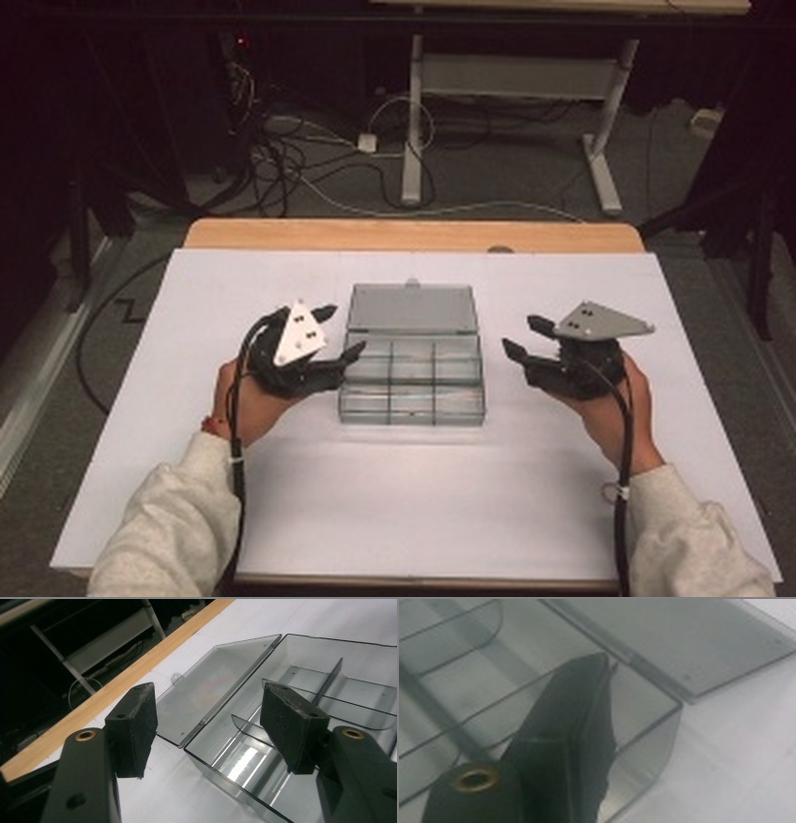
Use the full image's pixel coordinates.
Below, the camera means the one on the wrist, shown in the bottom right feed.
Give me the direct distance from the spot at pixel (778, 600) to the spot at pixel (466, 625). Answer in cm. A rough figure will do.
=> approx. 19 cm
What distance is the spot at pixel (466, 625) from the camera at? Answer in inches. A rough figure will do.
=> approx. 10 in
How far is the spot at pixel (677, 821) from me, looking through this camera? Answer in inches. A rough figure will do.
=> approx. 8 in
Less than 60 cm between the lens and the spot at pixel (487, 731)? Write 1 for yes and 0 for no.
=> 1
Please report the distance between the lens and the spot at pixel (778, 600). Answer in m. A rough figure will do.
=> approx. 0.31 m
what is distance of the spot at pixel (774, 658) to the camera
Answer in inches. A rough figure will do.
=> approx. 11 in
